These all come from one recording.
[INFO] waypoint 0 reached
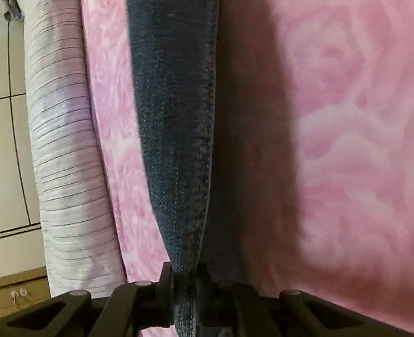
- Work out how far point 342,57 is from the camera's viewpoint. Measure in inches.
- 4.3 inches
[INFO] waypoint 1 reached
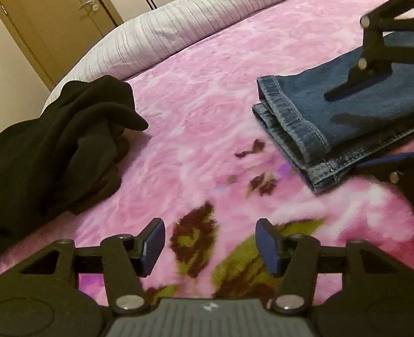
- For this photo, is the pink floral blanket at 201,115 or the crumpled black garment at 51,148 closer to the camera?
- the crumpled black garment
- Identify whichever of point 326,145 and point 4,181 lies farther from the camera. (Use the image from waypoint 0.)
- point 4,181
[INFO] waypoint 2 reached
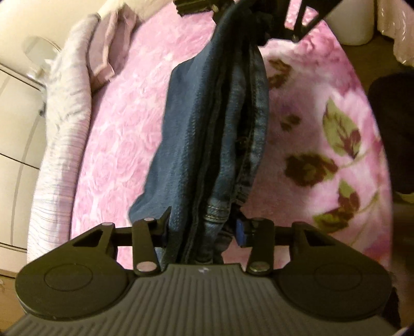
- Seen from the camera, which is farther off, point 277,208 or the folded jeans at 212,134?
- point 277,208
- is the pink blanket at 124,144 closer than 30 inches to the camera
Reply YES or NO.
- YES
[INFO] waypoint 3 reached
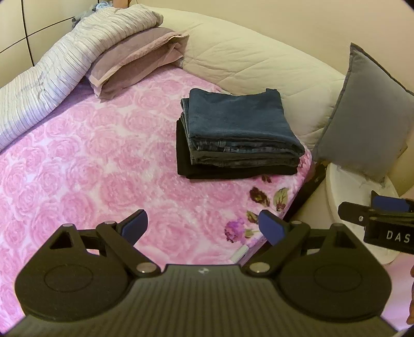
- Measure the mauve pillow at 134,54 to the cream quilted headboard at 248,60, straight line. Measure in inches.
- 17.8 inches
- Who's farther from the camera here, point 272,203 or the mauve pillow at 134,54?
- the mauve pillow at 134,54
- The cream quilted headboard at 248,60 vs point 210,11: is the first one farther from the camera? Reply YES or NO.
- NO
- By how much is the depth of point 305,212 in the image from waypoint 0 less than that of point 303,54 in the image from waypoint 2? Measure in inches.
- 3.7 inches
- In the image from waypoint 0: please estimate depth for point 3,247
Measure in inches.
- 56.2 inches
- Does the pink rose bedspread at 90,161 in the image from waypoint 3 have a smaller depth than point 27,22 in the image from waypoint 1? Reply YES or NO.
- YES
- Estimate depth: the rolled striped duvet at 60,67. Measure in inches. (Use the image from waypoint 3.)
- 21.7 inches
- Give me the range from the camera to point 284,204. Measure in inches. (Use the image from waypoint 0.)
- 6.2 inches
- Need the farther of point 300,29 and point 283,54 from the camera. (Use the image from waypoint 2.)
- point 283,54
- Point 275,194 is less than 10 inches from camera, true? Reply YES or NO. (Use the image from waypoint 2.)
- YES
